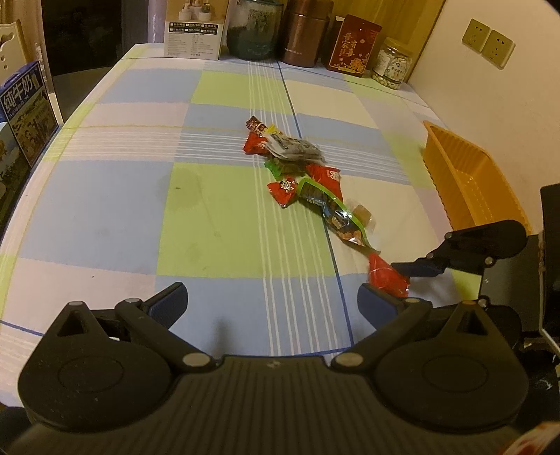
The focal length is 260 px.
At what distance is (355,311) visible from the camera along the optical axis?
241mm

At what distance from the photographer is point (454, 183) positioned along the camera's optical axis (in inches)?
12.61

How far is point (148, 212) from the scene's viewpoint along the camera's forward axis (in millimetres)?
258

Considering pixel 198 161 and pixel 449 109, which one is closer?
pixel 198 161

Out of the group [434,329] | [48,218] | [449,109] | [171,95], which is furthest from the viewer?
[449,109]

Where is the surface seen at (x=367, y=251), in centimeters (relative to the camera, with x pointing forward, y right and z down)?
(28.6, 10.9, 3.5)

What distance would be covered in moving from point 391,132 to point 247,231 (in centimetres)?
38.4

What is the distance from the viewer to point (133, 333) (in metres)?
0.07

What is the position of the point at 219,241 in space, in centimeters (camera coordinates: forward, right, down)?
(25.7, -5.3, 2.0)

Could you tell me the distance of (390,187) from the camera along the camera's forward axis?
363 millimetres

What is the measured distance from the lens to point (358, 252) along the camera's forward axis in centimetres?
28.2

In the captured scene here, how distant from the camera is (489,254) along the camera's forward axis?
0.559 feet

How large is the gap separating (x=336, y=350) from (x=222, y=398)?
19.9 centimetres

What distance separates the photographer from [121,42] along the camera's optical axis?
0.56 m

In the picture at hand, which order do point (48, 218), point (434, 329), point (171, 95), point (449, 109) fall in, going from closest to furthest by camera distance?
point (434, 329), point (48, 218), point (171, 95), point (449, 109)

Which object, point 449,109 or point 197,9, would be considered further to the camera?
point 449,109

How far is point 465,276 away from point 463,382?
339mm

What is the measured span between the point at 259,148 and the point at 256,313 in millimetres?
213

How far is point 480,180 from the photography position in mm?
433

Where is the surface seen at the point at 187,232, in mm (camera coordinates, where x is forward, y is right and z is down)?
(255, -86, 11)

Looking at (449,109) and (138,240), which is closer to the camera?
(138,240)

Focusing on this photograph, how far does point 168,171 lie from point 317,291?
21.8cm

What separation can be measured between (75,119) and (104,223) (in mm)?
245
